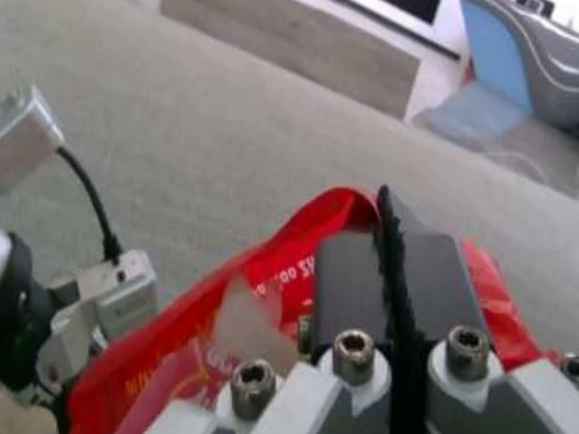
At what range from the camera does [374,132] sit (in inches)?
93.68

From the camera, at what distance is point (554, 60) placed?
449.1cm

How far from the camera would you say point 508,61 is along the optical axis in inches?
181.76

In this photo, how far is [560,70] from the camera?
4.491 m

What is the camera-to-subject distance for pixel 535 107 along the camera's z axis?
4.600 m
